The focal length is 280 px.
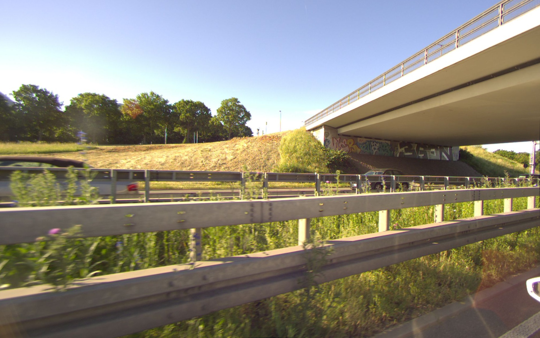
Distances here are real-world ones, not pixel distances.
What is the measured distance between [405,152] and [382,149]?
5.67 meters

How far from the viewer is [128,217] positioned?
4.23 meters

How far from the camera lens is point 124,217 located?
3.74 metres

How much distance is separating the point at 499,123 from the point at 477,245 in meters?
26.8

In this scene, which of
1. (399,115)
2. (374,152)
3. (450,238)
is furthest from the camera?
(374,152)

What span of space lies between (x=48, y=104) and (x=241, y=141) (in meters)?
61.2

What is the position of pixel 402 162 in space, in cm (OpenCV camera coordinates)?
(1892, -117, 4007)

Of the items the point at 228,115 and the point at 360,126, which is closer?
the point at 360,126

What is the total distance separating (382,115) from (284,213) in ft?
79.9

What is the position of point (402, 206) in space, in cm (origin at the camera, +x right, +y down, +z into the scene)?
(163, 42, 345)

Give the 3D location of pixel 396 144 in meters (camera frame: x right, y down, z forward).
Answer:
(19.47, -4.05, 43.21)

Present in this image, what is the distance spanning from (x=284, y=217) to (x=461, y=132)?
3720 cm

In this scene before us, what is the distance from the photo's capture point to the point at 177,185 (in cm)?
632

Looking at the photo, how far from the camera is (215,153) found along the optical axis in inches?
1168

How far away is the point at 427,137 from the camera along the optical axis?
39328mm

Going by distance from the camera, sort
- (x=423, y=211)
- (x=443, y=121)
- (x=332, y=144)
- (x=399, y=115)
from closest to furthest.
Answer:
(x=423, y=211), (x=399, y=115), (x=443, y=121), (x=332, y=144)

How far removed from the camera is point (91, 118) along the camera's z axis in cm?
6511

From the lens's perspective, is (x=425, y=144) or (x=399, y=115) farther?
(x=425, y=144)

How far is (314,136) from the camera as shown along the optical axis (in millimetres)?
38559

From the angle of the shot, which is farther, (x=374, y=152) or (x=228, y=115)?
(x=228, y=115)

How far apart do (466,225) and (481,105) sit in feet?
59.1

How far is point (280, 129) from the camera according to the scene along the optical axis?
45.0 m

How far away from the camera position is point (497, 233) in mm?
4462
